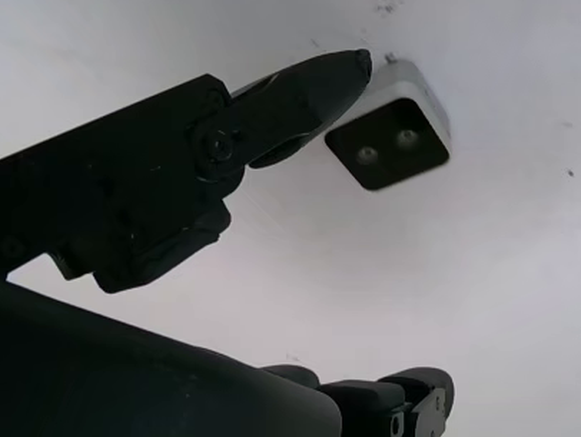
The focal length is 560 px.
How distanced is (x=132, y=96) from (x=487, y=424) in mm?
415

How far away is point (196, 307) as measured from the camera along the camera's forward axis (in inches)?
15.44

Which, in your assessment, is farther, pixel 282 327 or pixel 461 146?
pixel 282 327

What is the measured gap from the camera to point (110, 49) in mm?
238

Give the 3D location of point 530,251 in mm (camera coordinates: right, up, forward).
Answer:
(130, -18, 303)

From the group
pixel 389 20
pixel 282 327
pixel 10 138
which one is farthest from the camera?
pixel 282 327

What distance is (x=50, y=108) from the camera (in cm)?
26.6

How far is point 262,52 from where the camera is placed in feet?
0.752

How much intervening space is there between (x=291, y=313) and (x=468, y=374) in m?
0.150

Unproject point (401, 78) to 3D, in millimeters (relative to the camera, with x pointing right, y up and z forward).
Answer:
(42, 53, 216)

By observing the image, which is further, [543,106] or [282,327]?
[282,327]

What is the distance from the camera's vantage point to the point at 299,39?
22.3 cm

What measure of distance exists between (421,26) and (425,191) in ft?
0.290

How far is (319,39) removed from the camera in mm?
222

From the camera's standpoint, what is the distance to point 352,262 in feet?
1.079

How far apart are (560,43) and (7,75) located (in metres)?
0.230

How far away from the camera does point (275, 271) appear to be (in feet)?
1.133

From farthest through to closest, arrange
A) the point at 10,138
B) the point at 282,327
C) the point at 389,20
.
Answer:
the point at 282,327
the point at 10,138
the point at 389,20

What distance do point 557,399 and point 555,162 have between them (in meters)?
0.265

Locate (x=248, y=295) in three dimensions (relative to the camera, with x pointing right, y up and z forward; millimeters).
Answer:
(-28, -51, 372)

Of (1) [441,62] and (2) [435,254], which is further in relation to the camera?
(2) [435,254]

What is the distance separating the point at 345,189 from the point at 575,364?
23.8cm

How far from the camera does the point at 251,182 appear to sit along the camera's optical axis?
0.950ft
